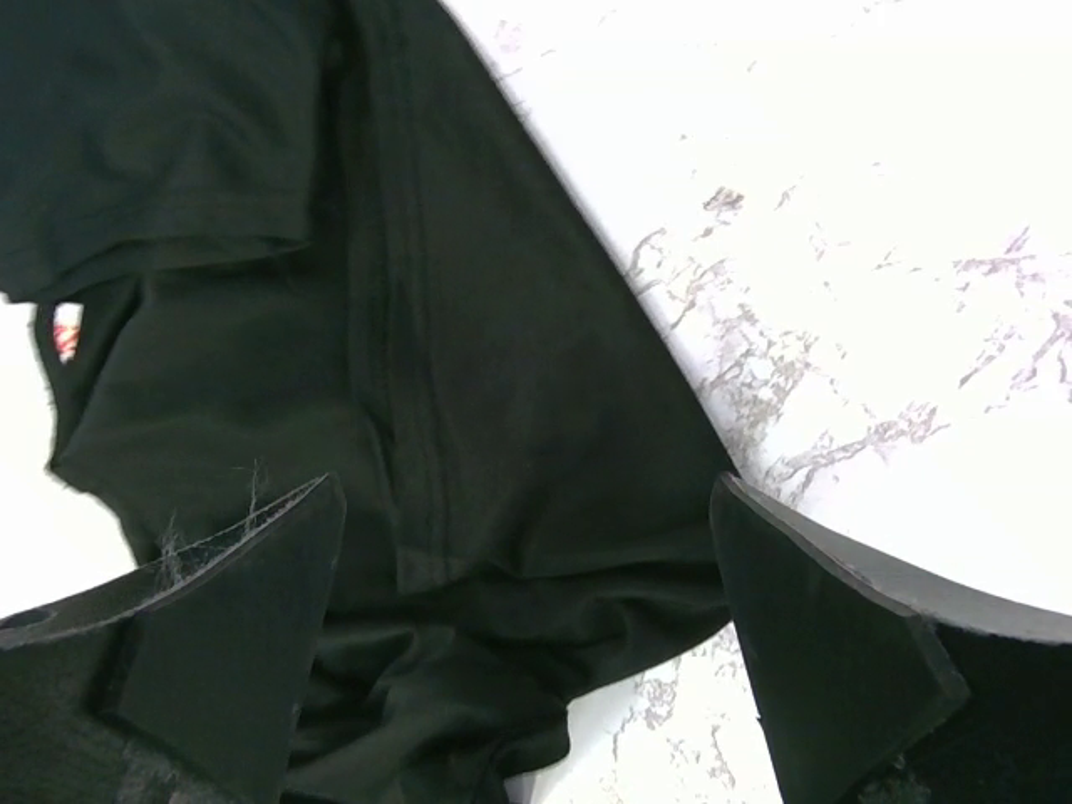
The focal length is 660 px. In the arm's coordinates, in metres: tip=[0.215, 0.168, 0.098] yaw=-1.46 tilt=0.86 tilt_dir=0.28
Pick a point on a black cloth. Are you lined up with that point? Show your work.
Black cloth: pixel (332, 268)
Spot straight below the gripper: (571, 458)
Offset right in the picture: about -0.085 m
Offset up in the picture: about 0.069 m
Picture right, in the arm's axes = (cos(yaw), sin(yaw)) = (cos(-1.46), sin(-1.46)) = (0.111, -0.994)
Picture up, in the arm's axes = (-sin(yaw), cos(yaw)) = (0.994, 0.111)
Move = offset right * picture right + offset up * picture up = -0.085 * (0.111, -0.994) + 0.069 * (0.994, 0.111) = (0.059, 0.092) m
New position = tip + move = (0.215, 0.168) + (0.059, 0.092) = (0.274, 0.260) m
Length of the move = sqrt(0.059^2 + 0.092^2) = 0.109 m
Lined up (within 0.02 m)? 0.109 >= 0.02, so no
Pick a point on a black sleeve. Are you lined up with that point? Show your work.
Black sleeve: pixel (158, 121)
Spot straight below the gripper: (571, 458)
Offset right in the picture: about -0.137 m
Offset up in the picture: about 0.118 m
Picture right, in the arm's axes = (cos(yaw), sin(yaw)) = (cos(-1.46), sin(-1.46)) = (0.111, -0.994)
Picture up, in the arm's axes = (-sin(yaw), cos(yaw)) = (0.994, 0.111)
Move = offset right * picture right + offset up * picture up = -0.137 * (0.111, -0.994) + 0.118 * (0.994, 0.111) = (0.102, 0.149) m
New position = tip + move = (0.215, 0.168) + (0.102, 0.149) = (0.317, 0.317) m
Length of the move = sqrt(0.102^2 + 0.149^2) = 0.181 m
Lined up (within 0.02 m)? 0.181 >= 0.02, so no
